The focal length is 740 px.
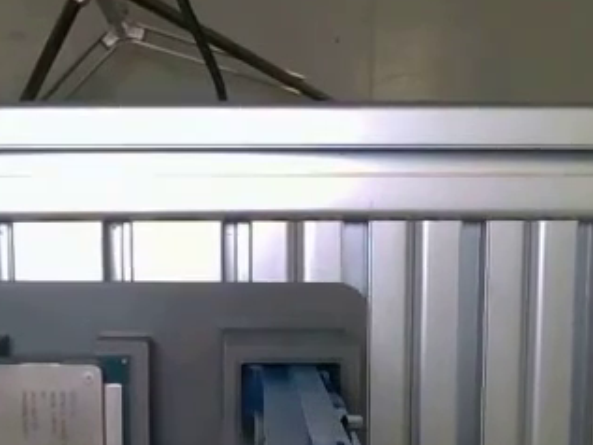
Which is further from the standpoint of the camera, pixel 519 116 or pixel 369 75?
pixel 369 75

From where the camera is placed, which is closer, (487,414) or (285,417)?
(285,417)

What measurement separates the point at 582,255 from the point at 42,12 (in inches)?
36.99

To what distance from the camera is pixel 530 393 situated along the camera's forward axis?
0.256 meters

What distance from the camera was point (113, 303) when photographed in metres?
0.234

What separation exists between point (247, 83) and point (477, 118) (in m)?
0.810

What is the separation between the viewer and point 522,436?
25.5 cm

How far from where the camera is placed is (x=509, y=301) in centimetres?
25.8

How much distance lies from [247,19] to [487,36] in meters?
0.340

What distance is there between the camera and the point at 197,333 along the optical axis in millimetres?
236

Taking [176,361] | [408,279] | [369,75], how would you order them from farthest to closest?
[369,75] → [408,279] → [176,361]

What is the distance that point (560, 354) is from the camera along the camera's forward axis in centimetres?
25.8

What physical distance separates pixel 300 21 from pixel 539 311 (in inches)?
34.45

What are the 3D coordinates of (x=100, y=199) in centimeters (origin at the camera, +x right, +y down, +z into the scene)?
(-6.5, -0.8, 24.3)

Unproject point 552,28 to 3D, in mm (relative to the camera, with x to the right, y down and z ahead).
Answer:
(362, -272, 1117)

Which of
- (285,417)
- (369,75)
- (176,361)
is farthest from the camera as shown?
(369,75)

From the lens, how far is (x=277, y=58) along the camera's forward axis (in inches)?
41.89

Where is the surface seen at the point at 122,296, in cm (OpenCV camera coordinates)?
(-5.6, 2.4, 23.5)

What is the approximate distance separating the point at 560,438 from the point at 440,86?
0.883m

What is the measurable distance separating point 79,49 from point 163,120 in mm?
820

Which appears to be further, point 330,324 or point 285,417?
point 330,324

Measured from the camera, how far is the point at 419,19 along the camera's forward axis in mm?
1095

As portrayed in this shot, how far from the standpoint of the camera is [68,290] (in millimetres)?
234
